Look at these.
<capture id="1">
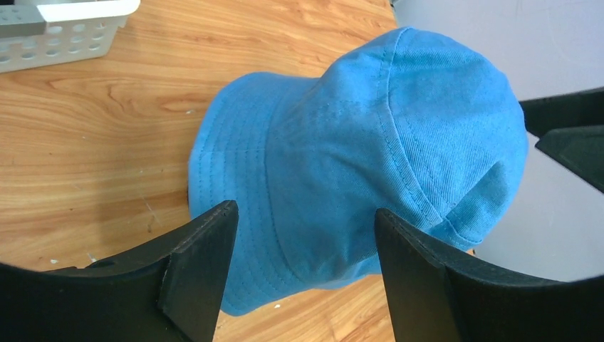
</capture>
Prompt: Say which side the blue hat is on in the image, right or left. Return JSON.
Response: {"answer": "right"}

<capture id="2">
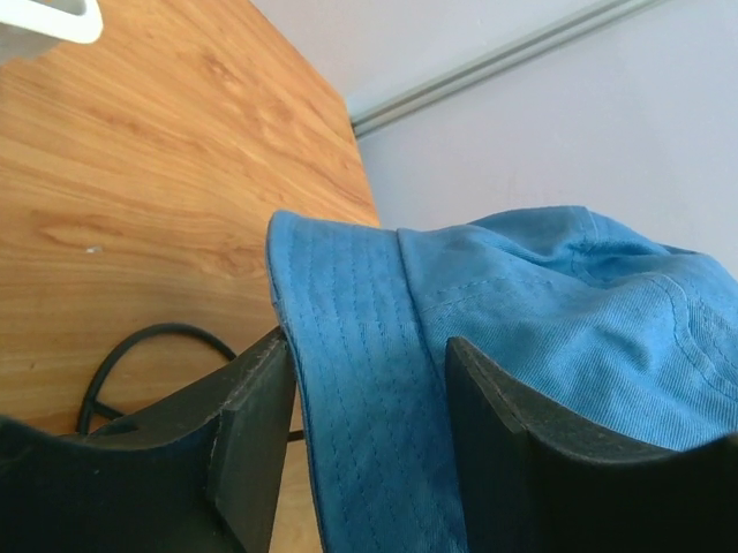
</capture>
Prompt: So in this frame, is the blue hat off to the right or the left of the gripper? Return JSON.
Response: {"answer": "right"}

